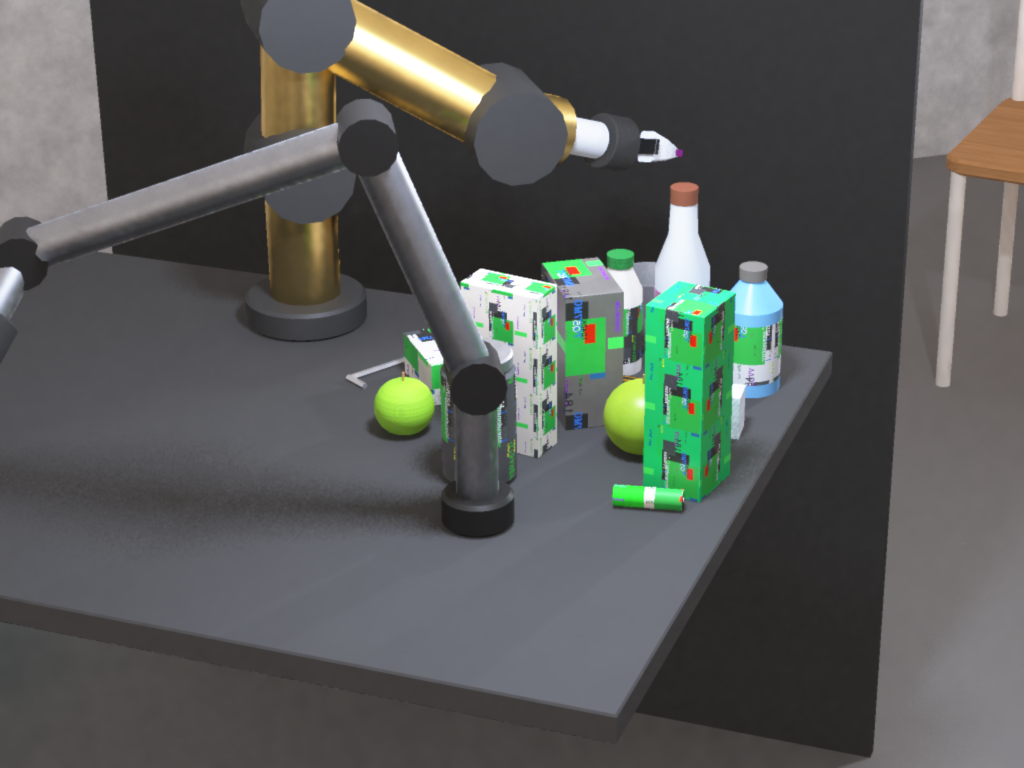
Give me the range from the camera to the box at (x=586, y=339). In m, please. Just the number.
2.42
Give me the range from the camera to the bottle at (x=757, y=332). In m, please. Just the number.
2.49
Give me the range from the camera to the hex key at (x=372, y=370). In m, please. Just the number.
2.59
